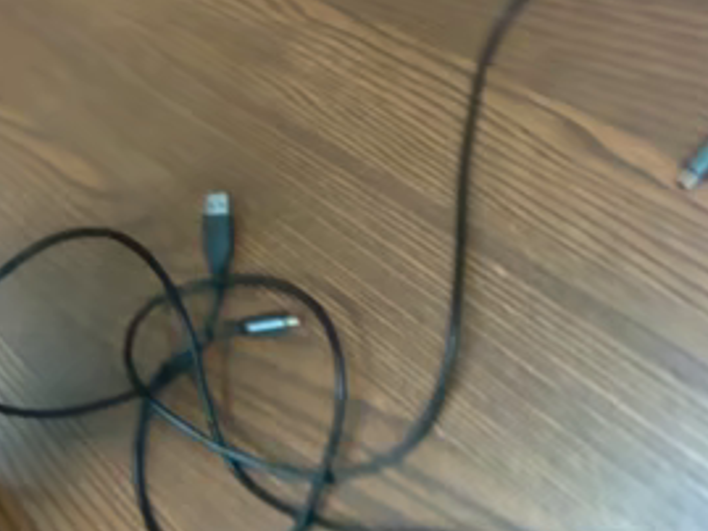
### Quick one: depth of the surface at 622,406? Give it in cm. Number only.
36.9

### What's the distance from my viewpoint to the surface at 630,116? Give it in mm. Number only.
414

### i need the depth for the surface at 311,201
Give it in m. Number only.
0.468

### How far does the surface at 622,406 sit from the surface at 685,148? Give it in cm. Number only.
12.0

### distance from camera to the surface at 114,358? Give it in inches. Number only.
19.1

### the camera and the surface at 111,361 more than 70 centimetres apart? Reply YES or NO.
NO.

